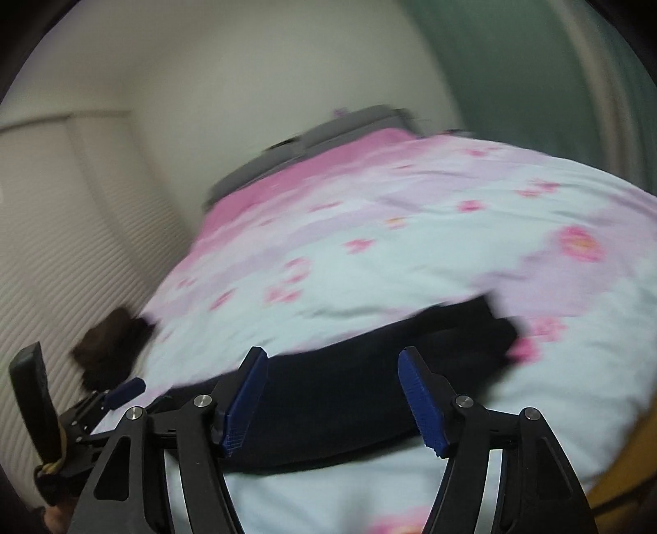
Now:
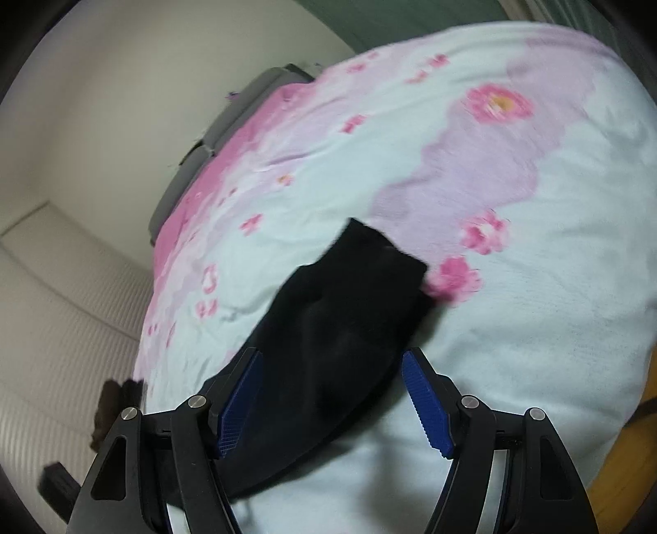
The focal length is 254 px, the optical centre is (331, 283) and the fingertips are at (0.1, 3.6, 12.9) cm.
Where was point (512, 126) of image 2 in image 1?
[584, 265]
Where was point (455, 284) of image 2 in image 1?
[523, 353]
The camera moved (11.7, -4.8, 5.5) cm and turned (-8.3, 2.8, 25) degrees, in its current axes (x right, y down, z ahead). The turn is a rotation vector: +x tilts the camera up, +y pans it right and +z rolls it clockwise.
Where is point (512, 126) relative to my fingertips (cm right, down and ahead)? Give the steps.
Match in image 1: (584, 265)
Lens distortion: too large to triangulate
Depth ≈ 16.7 cm
Right of the camera ≈ 18.0 cm
Down from the camera ≈ -15.6 cm
From the fingertips = (right, down, depth) − fingertips = (18.0, -15.6, 16.7) − (0.1, 3.6, 12.9) = (17.9, -19.2, 3.8) cm
Would closing now pinch that exact spot? no
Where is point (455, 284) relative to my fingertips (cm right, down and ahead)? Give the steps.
Match in image 1: (523, 353)
Lens distortion: too large to triangulate
Depth ≈ 16.3 cm
Right of the camera ≈ 8.7 cm
Down from the camera ≈ 0.1 cm
From the fingertips = (right, down, depth) − fingertips = (8.7, 0.1, 16.3) − (0.1, 3.6, 12.9) = (8.6, -3.5, 3.4) cm
Would closing now pinch that exact spot? no
